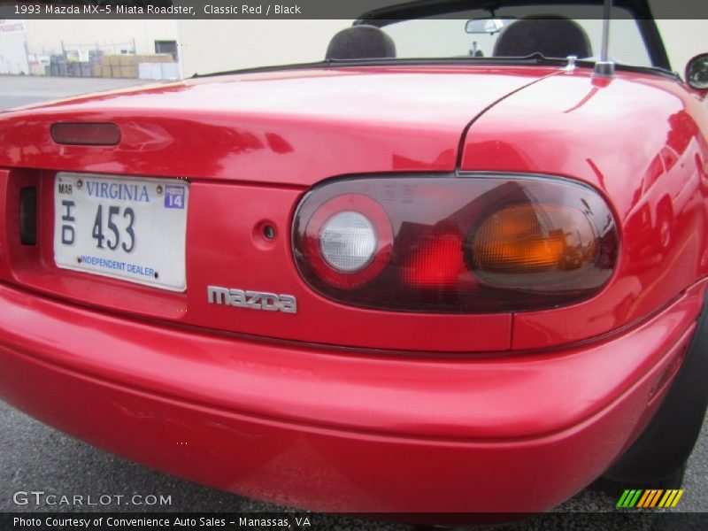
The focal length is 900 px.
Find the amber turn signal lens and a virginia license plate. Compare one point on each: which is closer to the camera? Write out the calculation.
Amber turn signal lens: pixel (534, 243), depth ≈ 111.9 cm
Virginia license plate: pixel (121, 228), depth ≈ 133.2 cm
Depths: 111.9 < 133.2
Closer: amber turn signal lens
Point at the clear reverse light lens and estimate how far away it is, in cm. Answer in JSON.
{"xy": [348, 242], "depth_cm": 115.0}
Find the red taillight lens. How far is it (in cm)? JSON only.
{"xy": [455, 243], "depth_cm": 113.1}
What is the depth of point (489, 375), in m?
1.119
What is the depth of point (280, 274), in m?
1.173
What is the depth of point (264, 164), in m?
1.169
